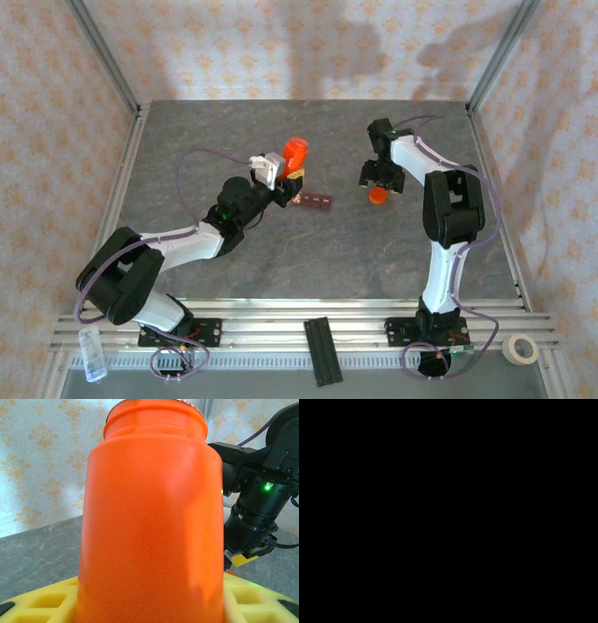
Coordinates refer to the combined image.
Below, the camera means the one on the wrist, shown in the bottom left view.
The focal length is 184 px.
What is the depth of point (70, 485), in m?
0.496
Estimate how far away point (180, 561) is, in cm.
5.1
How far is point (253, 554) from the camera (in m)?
0.279
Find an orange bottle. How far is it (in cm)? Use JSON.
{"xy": [149, 520], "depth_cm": 5.1}
